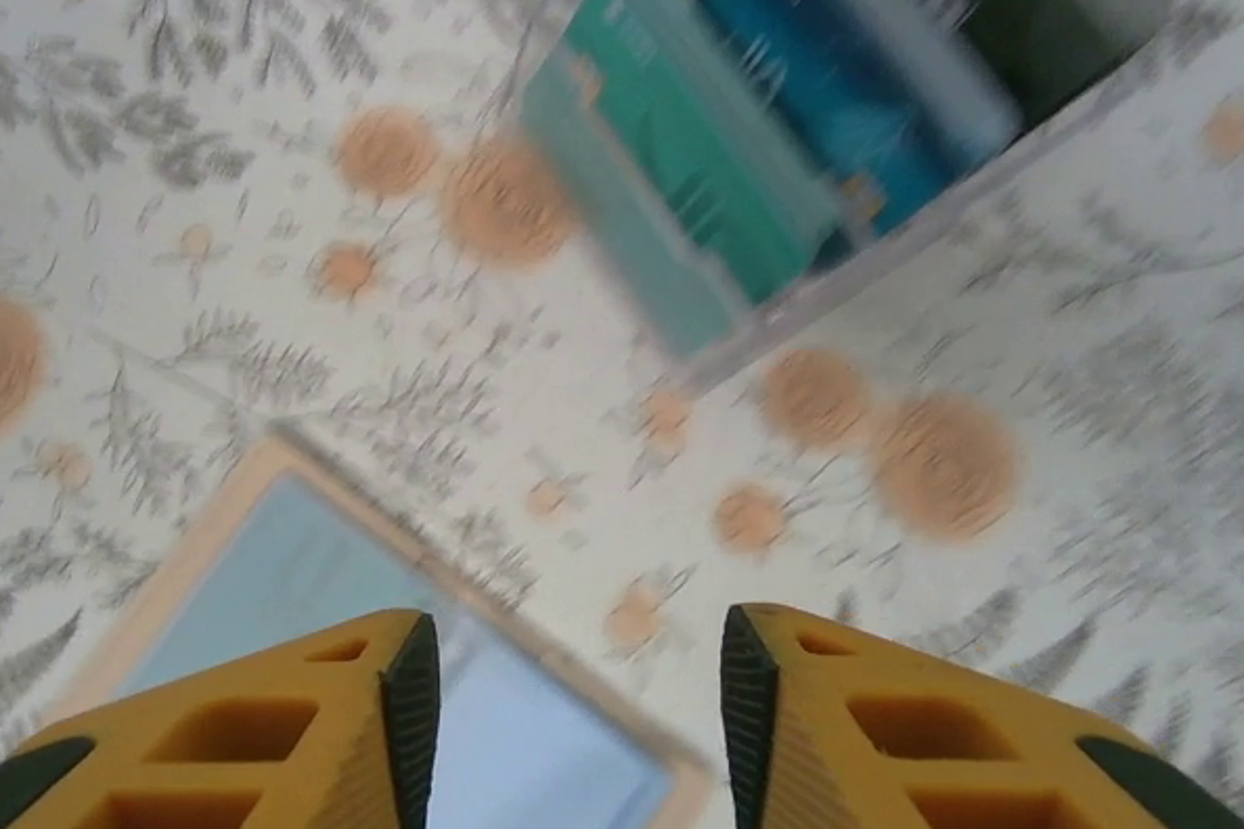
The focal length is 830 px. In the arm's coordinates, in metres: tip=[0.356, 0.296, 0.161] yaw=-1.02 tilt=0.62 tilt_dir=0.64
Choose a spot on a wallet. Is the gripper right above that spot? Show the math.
Wallet: at (302, 580)
Where the gripper would land: (612, 549)
Offset right in the image ≈ -0.087 m
Offset up in the image ≈ -0.009 m
Image right, in the arm's axes = (cos(yaw), sin(yaw)) = (cos(-1.02), sin(-1.02)) = (0.523, -0.852)
Image up, in the arm's axes = (-sin(yaw), cos(yaw)) = (0.852, 0.523)
Move = offset right × image right + offset up × image up = -0.087 × (0.523, -0.852) + (-0.009) × (0.852, 0.523) = (-0.053, 0.069) m
New position = tip + move = (0.356, 0.296) + (-0.053, 0.069) = (0.303, 0.365) m
Length of the move = √((-0.053)² + 0.069²) = 0.087 m
Lined up (within 0.02 m)? 0.087 ≥ 0.02, so no
